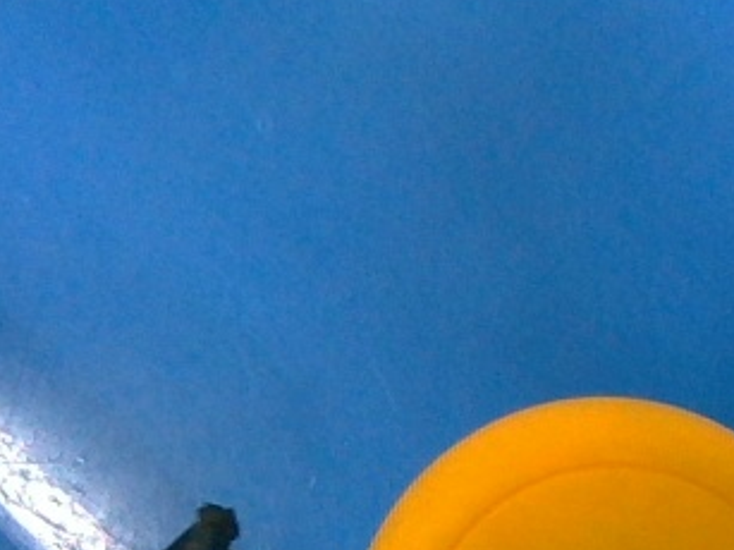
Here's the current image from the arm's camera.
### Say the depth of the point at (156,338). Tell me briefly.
From the lens, the point at (156,338) is about 157 millimetres away.

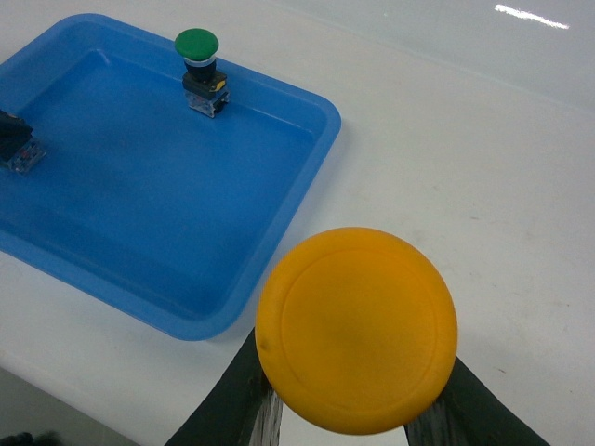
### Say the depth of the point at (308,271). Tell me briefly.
From the lens, the point at (308,271) is about 71 millimetres away.

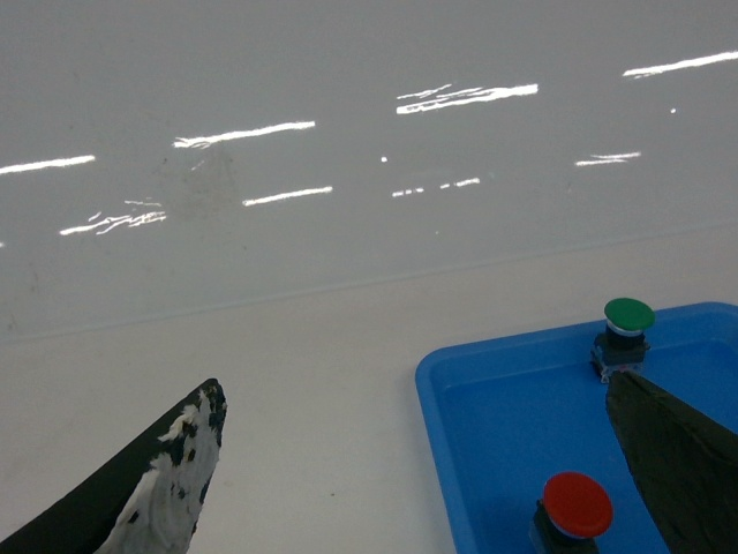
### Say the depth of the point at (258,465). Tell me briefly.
From the lens, the point at (258,465) is about 408 millimetres away.

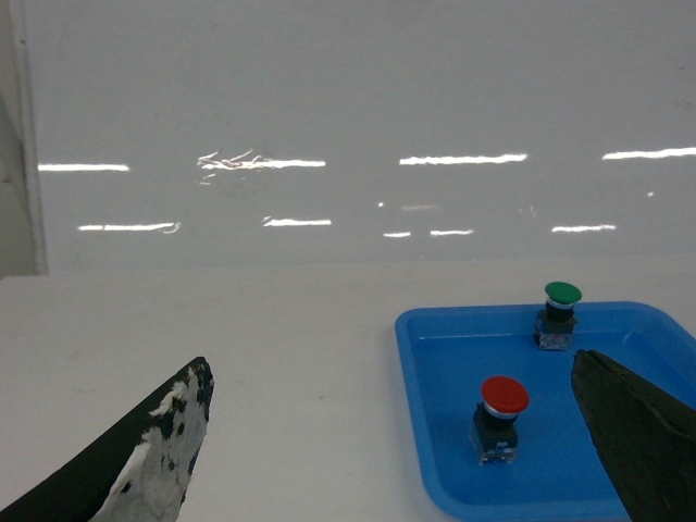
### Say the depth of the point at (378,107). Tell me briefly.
From the lens, the point at (378,107) is about 675 millimetres away.

